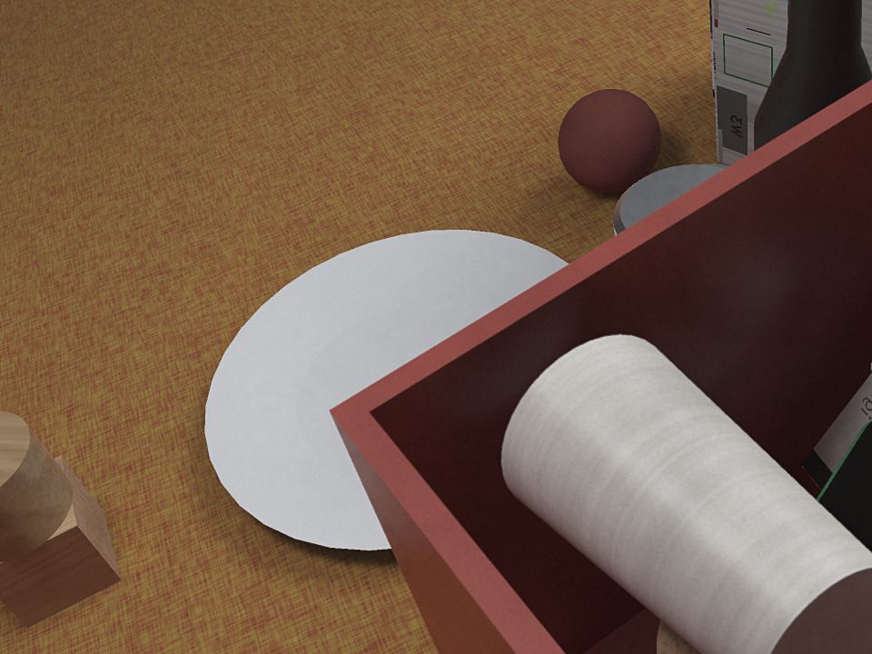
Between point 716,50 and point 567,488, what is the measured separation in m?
0.429

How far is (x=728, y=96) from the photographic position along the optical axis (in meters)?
0.661

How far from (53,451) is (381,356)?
0.215 metres

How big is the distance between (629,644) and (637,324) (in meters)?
0.185

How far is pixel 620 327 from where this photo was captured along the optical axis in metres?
0.361

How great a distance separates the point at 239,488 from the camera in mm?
575

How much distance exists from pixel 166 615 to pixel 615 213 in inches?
12.36

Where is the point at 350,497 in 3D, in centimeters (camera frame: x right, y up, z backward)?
(-4.7, -9.2, -56.4)

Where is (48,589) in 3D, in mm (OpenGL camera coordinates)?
(-205, -139, -551)

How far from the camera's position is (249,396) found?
630mm

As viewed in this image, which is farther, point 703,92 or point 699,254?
point 703,92

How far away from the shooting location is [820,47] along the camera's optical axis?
0.453 m

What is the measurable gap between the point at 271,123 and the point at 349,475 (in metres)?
0.392

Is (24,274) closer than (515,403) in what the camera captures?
No

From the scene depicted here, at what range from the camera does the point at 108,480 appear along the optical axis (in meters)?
0.624

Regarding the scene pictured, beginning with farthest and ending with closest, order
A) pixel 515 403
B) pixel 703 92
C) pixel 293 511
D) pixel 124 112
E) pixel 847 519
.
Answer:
pixel 124 112
pixel 703 92
pixel 293 511
pixel 847 519
pixel 515 403

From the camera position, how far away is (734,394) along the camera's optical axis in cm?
42.6

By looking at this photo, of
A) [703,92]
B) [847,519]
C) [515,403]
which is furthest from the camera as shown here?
[703,92]

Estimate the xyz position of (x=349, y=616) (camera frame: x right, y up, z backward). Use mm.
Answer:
(-44, -145, -523)

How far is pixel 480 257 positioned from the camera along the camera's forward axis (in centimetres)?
67.1

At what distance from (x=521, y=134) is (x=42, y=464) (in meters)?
0.423

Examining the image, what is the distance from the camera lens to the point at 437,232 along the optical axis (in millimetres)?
690

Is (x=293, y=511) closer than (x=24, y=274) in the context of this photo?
Yes
